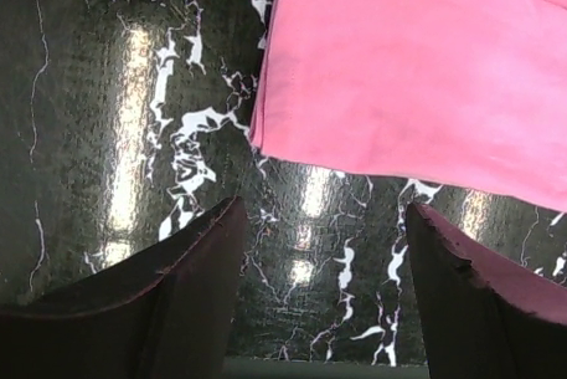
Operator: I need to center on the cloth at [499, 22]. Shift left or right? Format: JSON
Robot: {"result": "right"}
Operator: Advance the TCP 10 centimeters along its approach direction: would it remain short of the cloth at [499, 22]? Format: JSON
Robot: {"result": true}
